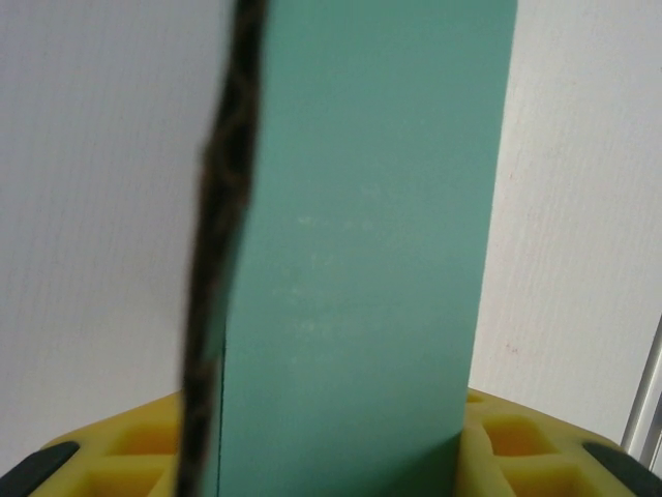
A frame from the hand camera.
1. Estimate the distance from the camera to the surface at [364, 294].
0.060 m
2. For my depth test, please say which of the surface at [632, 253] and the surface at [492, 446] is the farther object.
the surface at [632, 253]
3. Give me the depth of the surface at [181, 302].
0.157 m
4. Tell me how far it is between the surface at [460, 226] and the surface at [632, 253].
0.196 m
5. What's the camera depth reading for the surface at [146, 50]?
0.149 m
